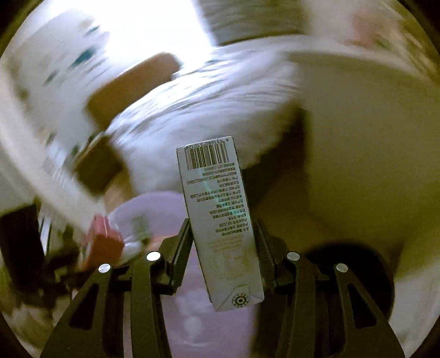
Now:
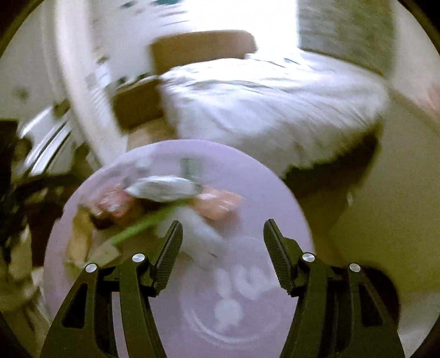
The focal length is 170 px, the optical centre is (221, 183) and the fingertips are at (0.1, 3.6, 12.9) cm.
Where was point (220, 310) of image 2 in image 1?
[187, 324]
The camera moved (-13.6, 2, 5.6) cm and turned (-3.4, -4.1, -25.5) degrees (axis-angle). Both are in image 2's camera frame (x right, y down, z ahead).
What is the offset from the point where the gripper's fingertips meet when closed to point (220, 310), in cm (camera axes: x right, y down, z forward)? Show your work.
Match in image 1: (187, 324)
Lens distortion: too large to triangulate
Depth by eye ≈ 17.5 cm
Right of the camera ≈ 0.0 cm
Down from the camera ≈ 16.3 cm
From the fingertips = (right, down, depth) - fingertips = (0.0, 16.3, 17.5) - (0.1, 3.6, 12.9) = (-0.1, 12.7, 4.6) cm
If I closed now, would that point be between the fingertips? no
